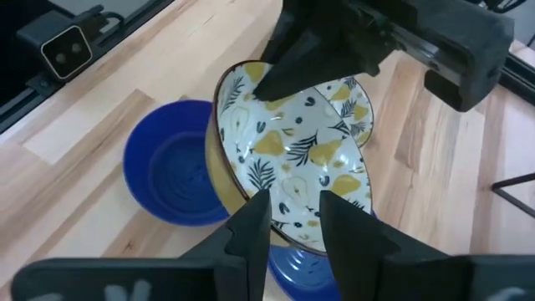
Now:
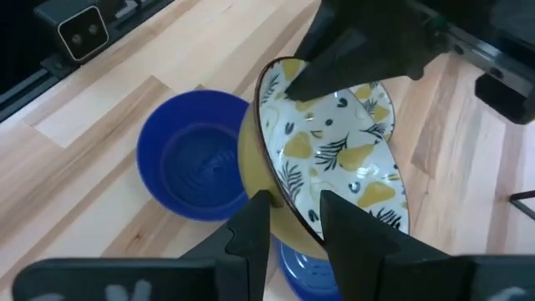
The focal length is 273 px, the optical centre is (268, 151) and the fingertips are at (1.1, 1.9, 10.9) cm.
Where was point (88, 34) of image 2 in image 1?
[71, 53]
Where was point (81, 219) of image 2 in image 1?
[73, 231]
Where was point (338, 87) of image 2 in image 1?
[302, 86]
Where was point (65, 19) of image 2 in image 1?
[48, 40]
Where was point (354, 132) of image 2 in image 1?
[323, 129]
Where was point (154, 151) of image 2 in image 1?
[140, 162]
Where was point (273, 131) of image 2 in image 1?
[244, 130]
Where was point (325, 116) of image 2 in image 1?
[295, 115]
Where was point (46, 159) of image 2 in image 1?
[36, 175]
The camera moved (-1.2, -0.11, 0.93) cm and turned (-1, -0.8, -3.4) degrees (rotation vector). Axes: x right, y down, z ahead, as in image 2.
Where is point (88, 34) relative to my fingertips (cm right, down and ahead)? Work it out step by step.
Match in image 1: (71, 53)
Lens distortion: small
Without the rotation = (71, 53) rotated by (1, 0.8, 3.4) degrees = (82, 37)
Shift in x = 82 - 88 = -6 px, too small to triangulate
Depth: about 25.0 cm
Right of the camera: about -16.7 cm
Down from the camera: about -10.9 cm
Offset = (right, down, depth) - fingertips = (-16.7, -10.9, 25.0) - (1.1, 1.9, 10.9) = (-17.8, -12.8, 14.1) cm
Would closing now pinch that exact spot? no
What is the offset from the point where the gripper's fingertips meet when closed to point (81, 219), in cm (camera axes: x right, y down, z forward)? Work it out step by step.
Match in image 1: (73, 231)
Lens distortion: small
Without the rotation = (73, 231) rotated by (1, 0.8, 3.4) degrees = (75, 214)
Shift in x = 75 - 81 = -6 px, too small to triangulate
Depth: about 21.6 cm
Right of the camera: about -15.0 cm
Down from the camera: about 5.4 cm
Offset = (right, down, depth) - fingertips = (-15.0, 5.4, 21.6) - (1.1, 1.9, 10.9) = (-16.1, 3.5, 10.7) cm
Would closing now pinch that exact spot? no
